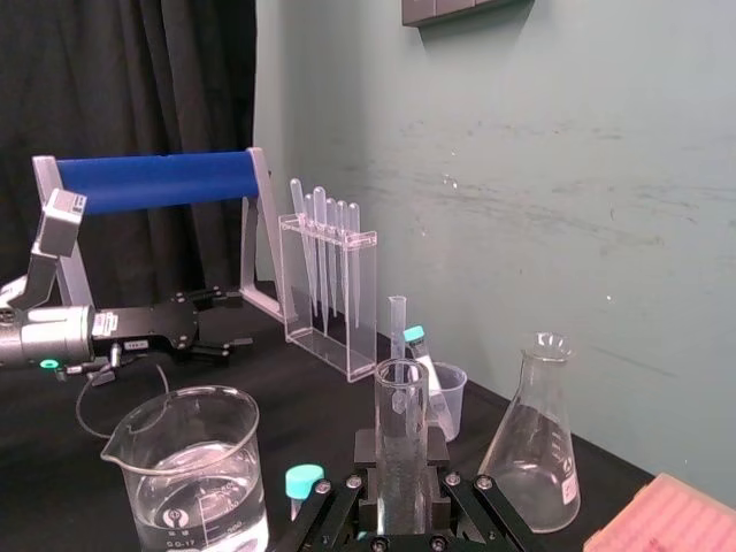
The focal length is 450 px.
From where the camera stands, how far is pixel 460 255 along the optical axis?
92.5cm

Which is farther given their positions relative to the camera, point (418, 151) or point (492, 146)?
point (418, 151)

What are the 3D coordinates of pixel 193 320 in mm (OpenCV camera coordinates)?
(-188, 42, 483)

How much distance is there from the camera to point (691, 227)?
586mm

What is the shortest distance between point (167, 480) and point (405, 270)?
84.1 centimetres

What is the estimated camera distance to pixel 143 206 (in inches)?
24.31

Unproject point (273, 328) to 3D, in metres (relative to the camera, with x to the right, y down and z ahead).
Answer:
(-0.159, 0.078, 0.745)

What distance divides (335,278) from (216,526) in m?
0.373

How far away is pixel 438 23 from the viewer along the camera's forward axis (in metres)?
0.842

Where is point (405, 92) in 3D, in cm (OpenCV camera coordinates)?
(7.6, -39.9, 95.5)

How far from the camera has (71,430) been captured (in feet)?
1.641

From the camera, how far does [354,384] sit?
58.8 cm

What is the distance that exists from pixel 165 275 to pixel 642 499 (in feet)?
3.606

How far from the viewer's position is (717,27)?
523 mm

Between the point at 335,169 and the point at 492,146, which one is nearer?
the point at 492,146

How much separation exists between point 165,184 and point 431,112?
53.5 centimetres

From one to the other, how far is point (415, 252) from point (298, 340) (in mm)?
432

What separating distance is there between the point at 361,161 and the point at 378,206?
12.2 cm

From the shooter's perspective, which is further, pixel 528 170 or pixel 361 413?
pixel 528 170

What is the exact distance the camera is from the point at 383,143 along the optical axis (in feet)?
3.431

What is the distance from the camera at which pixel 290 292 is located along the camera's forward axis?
2.290 feet

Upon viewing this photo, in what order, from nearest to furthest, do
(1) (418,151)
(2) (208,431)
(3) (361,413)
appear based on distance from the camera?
(2) (208,431) → (3) (361,413) → (1) (418,151)

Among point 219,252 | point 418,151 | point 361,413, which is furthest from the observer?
point 219,252
